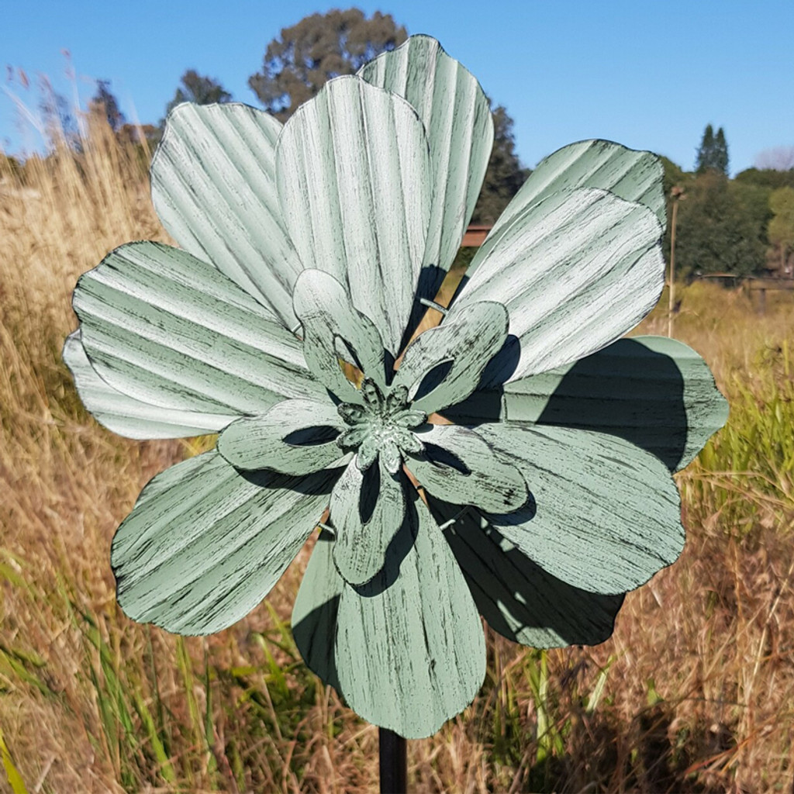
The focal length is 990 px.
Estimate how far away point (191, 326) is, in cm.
86.7
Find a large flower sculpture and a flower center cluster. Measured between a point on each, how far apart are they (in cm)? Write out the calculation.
Large flower sculpture: pixel (369, 422), depth ≈ 82.7 cm
Flower center cluster: pixel (381, 427), depth ≈ 82.5 cm
Offset across the image ≈ 1.1 cm
Depth offset = 82.7 - 82.5 = 0.2 cm
Distance = √(offset across the image² + depth offset²) = √(1.1² + 0.2²) = 1.1 cm
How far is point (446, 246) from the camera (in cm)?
92.4
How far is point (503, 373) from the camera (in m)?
0.84
